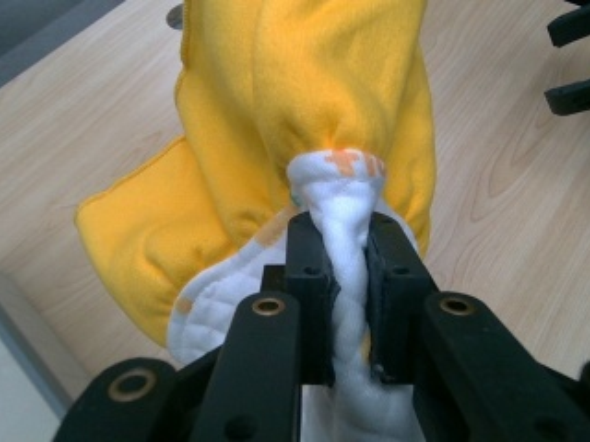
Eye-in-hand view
The spot at <129, 295> sits 157 mm from the camera.
Of the spot at <80, 124> and the spot at <535, 183>, the lower depth value goes to the spot at <535, 183>.
The spot at <319, 255> has a depth from the camera of 84 mm.
The spot at <70, 59> sits 432 mm from the camera.
